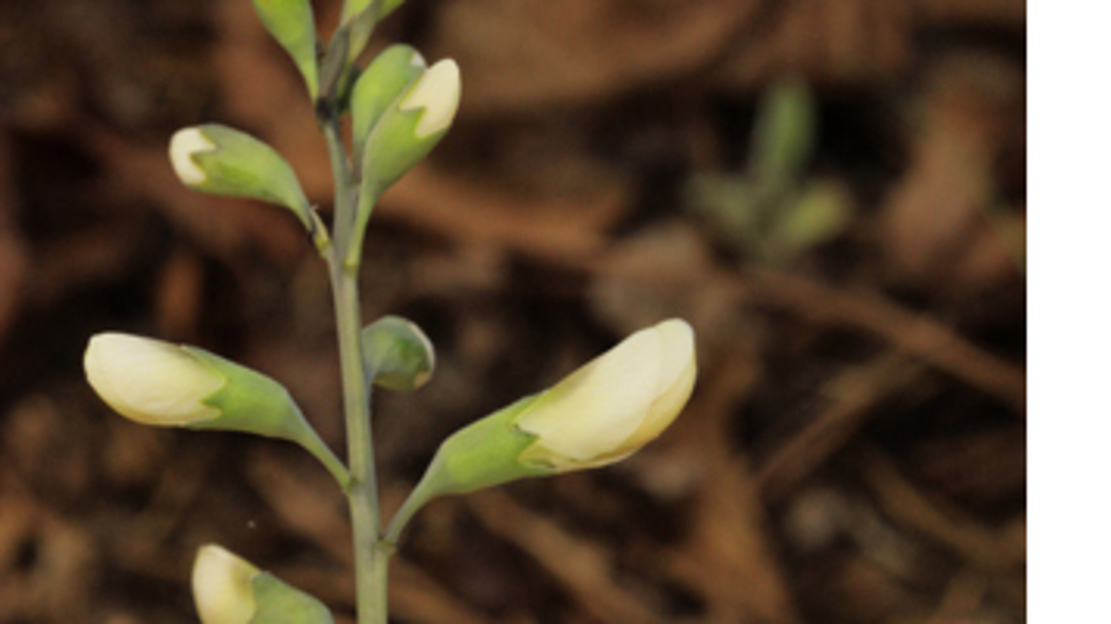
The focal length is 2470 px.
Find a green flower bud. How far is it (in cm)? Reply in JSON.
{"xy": [569, 419], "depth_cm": 21.4}
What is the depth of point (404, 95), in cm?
22.4
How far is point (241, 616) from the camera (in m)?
0.221
